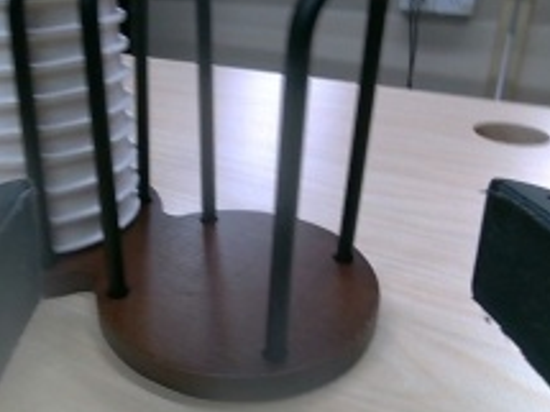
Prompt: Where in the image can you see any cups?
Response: [1, 60]

